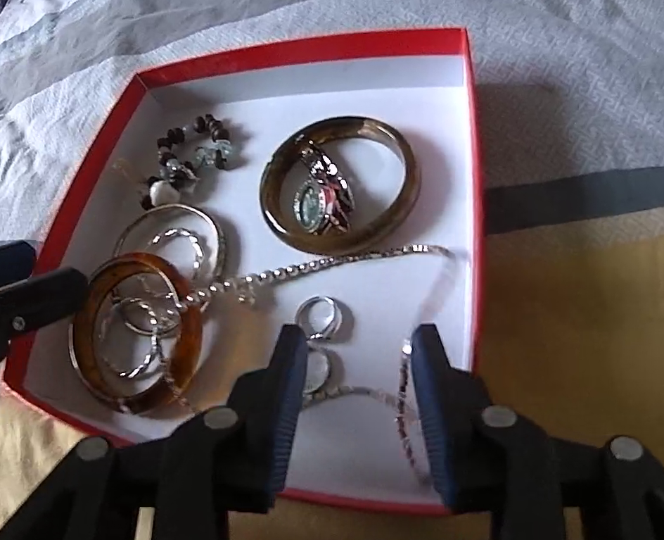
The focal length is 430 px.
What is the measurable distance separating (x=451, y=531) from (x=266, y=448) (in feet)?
0.285

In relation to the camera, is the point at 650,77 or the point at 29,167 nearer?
the point at 650,77

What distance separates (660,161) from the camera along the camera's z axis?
0.520 ft

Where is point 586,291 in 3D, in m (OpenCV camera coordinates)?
(0.099, 0.011, 0.148)

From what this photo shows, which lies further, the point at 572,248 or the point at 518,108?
the point at 518,108

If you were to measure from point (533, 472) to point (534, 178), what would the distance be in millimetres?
145

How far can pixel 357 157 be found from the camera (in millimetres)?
206

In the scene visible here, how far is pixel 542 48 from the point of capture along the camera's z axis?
8.08 inches

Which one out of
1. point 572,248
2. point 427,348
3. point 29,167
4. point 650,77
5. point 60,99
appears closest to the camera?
point 427,348

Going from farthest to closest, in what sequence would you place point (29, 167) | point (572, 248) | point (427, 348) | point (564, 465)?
point (29, 167) → point (572, 248) → point (427, 348) → point (564, 465)

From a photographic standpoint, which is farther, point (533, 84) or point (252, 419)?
point (533, 84)

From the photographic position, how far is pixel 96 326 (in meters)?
0.196

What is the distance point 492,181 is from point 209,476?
0.164 m

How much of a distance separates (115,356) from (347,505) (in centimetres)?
13.8

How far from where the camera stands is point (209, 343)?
183mm

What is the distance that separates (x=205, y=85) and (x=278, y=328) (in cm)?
15.7

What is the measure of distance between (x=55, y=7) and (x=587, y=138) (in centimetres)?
75.5

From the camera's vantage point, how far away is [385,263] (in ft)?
0.586

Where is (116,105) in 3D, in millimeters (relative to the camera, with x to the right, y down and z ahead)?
(-134, -96, 227)

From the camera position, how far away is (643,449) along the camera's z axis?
63 millimetres

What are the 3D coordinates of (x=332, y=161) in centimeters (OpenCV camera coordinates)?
(0.0, -5.2, 20.5)

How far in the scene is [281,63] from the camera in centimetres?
21.8

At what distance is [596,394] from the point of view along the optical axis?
0.431ft
